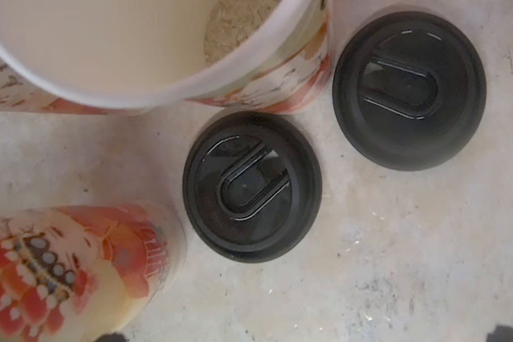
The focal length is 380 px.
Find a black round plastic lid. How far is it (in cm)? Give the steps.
Location: (411, 77)
Opposite edges: (333, 90), (485, 90)
Size in pixels = 485 - 333 = 152 px
True size ≈ 8.7 cm
Distance from the camera = focal length · true size / size in pixels = 380 · 8.7 / 152 = 21.7 cm
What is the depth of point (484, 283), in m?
0.229
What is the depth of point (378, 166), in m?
0.239
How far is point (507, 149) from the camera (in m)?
0.229
